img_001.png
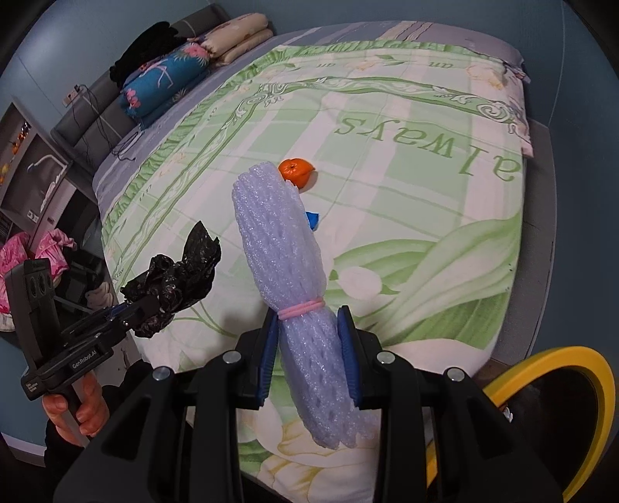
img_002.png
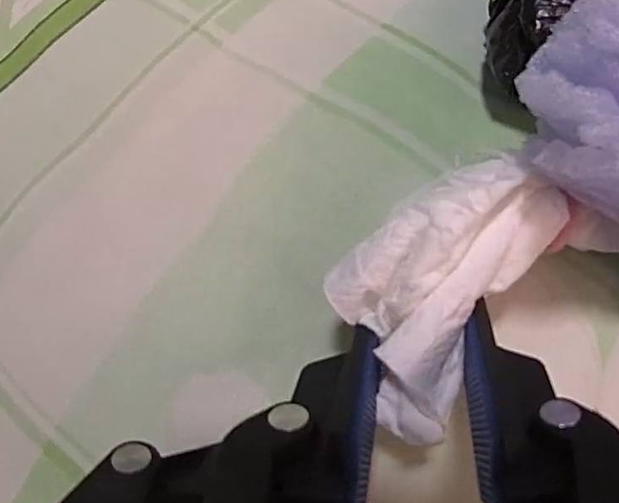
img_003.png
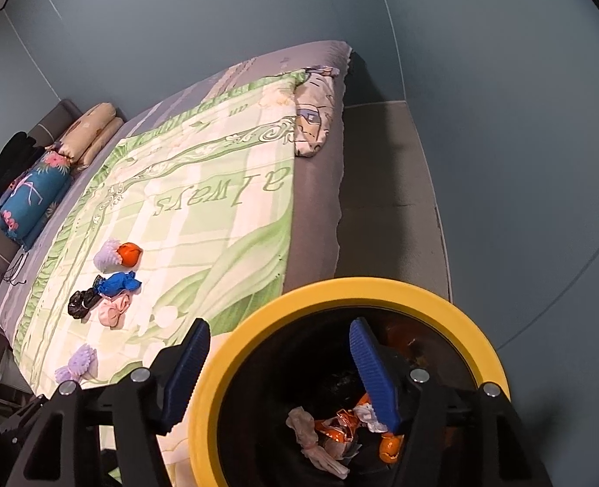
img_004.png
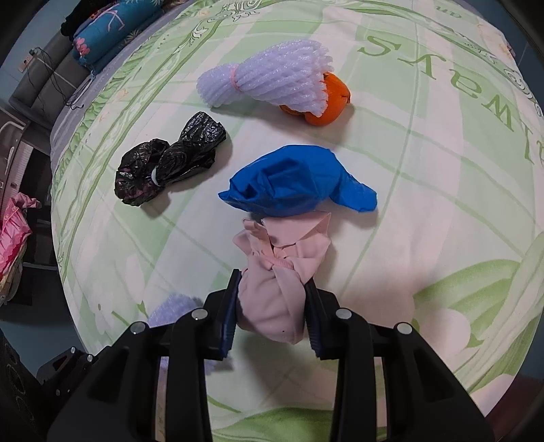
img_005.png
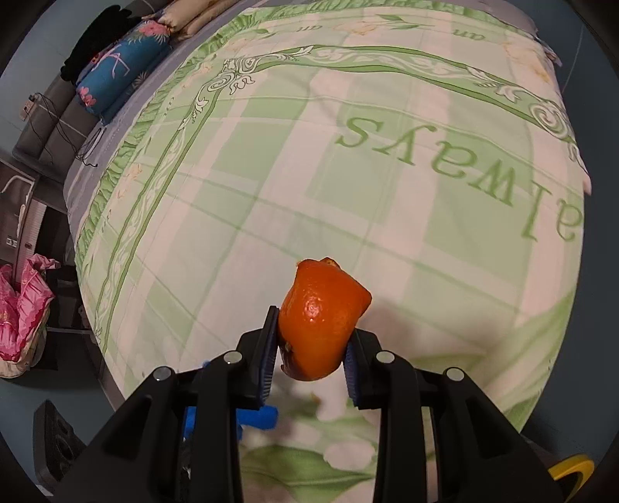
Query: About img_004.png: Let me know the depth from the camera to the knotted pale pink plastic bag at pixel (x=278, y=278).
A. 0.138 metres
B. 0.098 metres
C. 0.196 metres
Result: B
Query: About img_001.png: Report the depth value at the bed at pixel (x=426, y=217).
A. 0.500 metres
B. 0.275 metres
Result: B
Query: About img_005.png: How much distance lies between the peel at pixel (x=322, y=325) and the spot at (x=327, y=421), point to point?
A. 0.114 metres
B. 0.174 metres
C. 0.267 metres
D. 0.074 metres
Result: B
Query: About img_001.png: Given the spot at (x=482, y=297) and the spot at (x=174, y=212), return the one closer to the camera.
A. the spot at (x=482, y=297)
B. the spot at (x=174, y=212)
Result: A
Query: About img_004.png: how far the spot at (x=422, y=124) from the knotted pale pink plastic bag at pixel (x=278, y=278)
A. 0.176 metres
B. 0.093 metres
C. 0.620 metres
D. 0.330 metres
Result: A
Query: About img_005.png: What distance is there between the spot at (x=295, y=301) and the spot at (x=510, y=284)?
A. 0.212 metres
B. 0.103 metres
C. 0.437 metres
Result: A
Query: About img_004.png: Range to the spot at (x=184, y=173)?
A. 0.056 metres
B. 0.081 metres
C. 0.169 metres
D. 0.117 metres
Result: C
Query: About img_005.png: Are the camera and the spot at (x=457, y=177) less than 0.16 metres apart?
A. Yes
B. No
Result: B
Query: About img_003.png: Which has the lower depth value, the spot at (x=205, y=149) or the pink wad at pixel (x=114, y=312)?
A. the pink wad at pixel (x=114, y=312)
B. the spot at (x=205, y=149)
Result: A
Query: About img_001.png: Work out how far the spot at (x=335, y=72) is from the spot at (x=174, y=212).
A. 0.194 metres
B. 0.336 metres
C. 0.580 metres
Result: C
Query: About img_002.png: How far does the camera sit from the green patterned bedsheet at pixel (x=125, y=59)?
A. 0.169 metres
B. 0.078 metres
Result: A
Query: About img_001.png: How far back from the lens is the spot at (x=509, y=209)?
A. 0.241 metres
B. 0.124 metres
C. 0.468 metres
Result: A
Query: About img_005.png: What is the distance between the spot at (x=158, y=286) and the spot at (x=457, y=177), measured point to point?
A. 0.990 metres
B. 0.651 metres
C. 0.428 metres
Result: C
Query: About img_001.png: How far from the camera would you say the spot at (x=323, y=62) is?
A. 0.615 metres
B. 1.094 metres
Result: A
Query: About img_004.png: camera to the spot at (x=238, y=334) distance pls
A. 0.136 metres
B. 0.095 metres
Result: A
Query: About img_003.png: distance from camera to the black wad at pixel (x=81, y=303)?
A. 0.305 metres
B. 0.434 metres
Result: B
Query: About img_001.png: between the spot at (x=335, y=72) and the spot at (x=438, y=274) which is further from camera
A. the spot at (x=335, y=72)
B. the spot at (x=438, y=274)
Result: A
